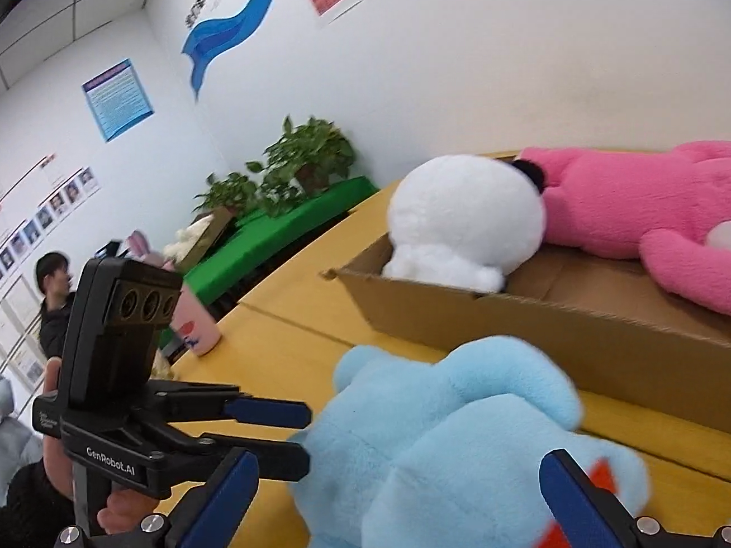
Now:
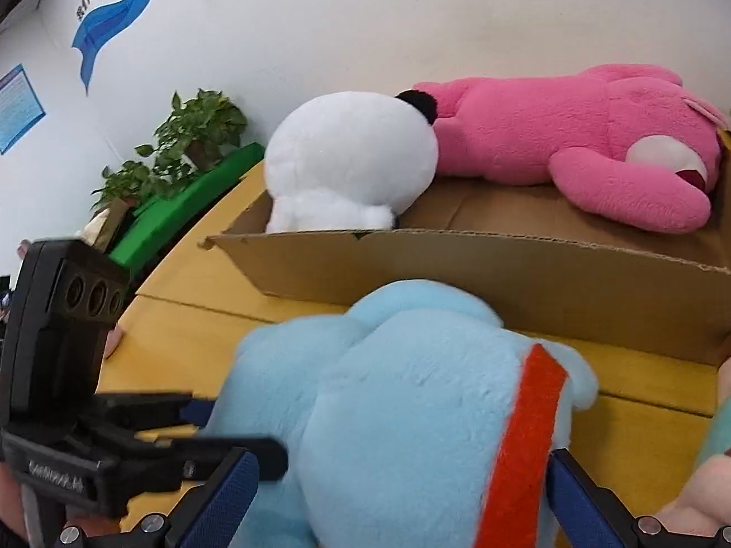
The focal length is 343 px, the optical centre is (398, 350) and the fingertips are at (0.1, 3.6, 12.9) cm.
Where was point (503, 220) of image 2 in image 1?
[594, 293]
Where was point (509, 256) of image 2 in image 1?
[594, 330]
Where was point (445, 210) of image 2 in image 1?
[545, 276]
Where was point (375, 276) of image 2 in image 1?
[477, 329]
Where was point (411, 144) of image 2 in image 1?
[522, 214]
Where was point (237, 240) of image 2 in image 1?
[362, 278]
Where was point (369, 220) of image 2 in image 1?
[481, 280]
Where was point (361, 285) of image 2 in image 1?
[463, 335]
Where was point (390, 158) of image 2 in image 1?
[504, 226]
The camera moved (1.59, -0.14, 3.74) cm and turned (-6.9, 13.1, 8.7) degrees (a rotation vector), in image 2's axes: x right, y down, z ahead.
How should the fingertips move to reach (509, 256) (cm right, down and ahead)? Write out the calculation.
Same point in image 1: (594, 330)
Lens distortion: too large to triangulate
Depth ≈ 16.6 cm
Right of the camera ≈ 5.7 cm
Down from the camera ≈ -4.9 cm
Offset = (right, down, depth) − fingertips = (5.7, -4.9, 16.6) − (0.1, 3.6, 12.9) = (5.6, -8.5, 3.7) cm
Between the fingers? no
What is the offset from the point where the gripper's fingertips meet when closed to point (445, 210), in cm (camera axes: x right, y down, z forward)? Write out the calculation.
Same point in image 1: (545, 276)
Lens distortion: too large to triangulate
Depth ≈ 31.7 cm
Right of the camera ≈ 4.6 cm
Down from the camera ≈ -13.8 cm
Offset = (right, down, depth) − fingertips = (4.6, -13.8, 31.7) − (0.1, 3.6, 12.9) = (4.5, -17.4, 18.8) cm
Between the fingers? no
